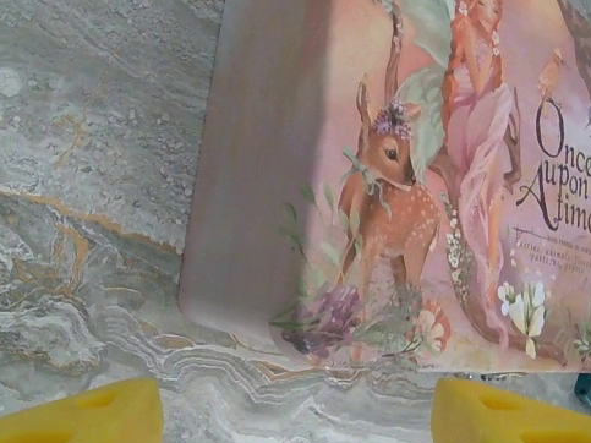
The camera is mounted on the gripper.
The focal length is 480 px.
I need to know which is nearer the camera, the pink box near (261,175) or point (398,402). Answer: pink box near (261,175)
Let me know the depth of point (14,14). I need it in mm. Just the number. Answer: 167
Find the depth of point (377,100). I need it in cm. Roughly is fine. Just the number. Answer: 15
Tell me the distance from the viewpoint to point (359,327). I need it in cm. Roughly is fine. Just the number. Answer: 14
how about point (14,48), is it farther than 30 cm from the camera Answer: no
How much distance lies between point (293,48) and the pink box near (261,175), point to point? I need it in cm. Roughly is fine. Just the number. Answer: 4
